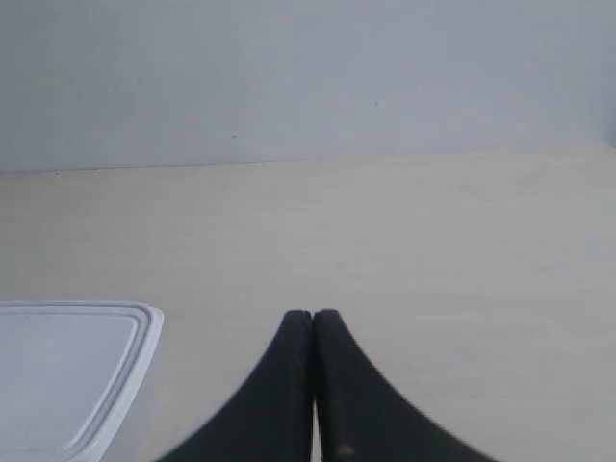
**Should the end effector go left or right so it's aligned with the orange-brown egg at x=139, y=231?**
Not in frame.

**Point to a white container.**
x=67, y=376

